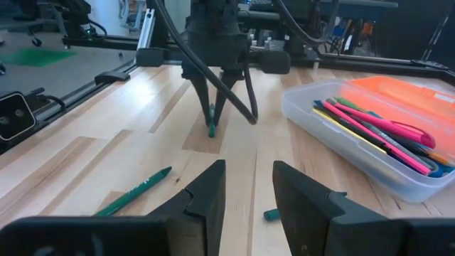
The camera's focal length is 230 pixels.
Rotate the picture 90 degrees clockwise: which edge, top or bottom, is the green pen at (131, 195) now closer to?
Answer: top
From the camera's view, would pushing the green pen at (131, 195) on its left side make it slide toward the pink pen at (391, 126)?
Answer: yes
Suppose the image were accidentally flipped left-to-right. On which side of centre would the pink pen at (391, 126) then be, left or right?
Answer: left
